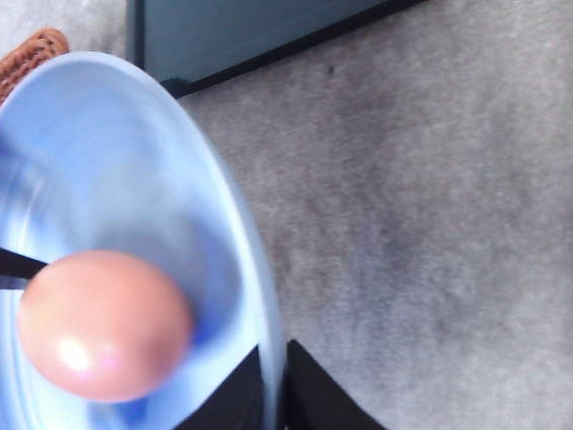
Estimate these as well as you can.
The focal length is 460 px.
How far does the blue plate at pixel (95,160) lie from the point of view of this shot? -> 178 mm.
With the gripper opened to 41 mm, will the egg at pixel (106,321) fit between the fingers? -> No.
